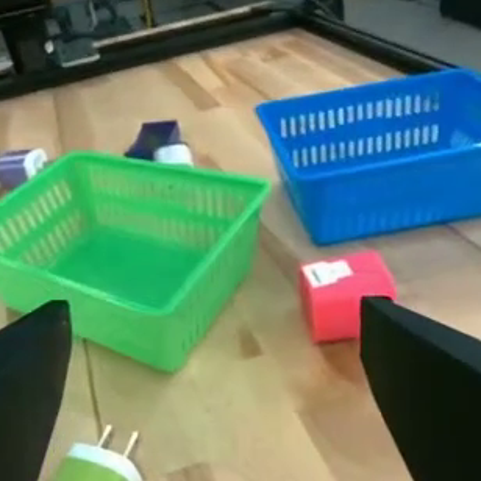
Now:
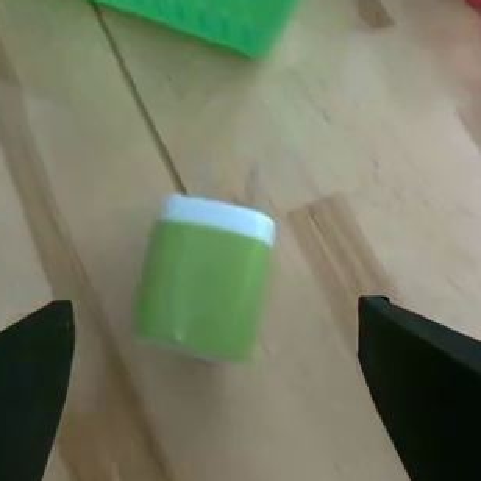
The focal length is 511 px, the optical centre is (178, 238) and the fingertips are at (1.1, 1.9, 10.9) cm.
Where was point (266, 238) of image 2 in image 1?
[126, 473]
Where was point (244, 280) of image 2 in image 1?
out of view
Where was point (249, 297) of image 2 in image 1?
out of view
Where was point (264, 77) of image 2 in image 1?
[174, 385]
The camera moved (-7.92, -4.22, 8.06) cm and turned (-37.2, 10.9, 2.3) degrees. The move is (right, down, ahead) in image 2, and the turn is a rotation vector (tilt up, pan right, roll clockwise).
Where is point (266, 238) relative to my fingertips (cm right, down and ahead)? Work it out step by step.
Match in image 1: (126, 473)
Lens distortion: small
Corrected for the turn = (126, 473) rotated by (37.2, -10.9, -2.3) degrees = (31, 130)
Parallax in x = 31 - 266 = -235 px
Pixels from centre = 31 - 178 = -147 px
Depth = (focal length * move right - pixels from centre * move ahead) / parallax = (511 * (-7.92) - (-147) * 8.06) / (-235) = (-4047.12 - (-1184.82)) / (-235) = -2862.3 / (-235) = 12.2 cm
Right of the camera = (x - centre x) * depth / focal length = (266 - 178) * 12.2 / 511 = 2.1 cm
Down from the camera = (y - centre y) * depth / focal length = (238 - 238) * 12.2 / 511 = 0.0 cm
From the fingertips = (right, down, depth) - fingertips = (2.1, 0.0, 12.2) - (1.1, 1.9, 10.9) = (1.0, -1.9, 1.3) cm
Would the fingertips close on that exact spot? no
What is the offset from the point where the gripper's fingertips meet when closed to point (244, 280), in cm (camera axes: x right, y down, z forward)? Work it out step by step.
Match in image 1: out of view, so can't triangulate
Estimated depth ~ 11.7 cm
Right of the camera = (x - centre x) * depth / focal length = (244 - 178) * 11.7 / 511 = 1.5 cm
Down from the camera = (y - centre y) * depth / focal length = (280 - 238) * 11.7 / 511 = 1.0 cm
From the fingertips = (right, down, depth) - fingertips = (1.5, 1.0, 11.7) - (1.1, 1.9, 10.9) = (0.4, -0.9, 0.8) cm
Would the fingertips close on that exact spot? maybe
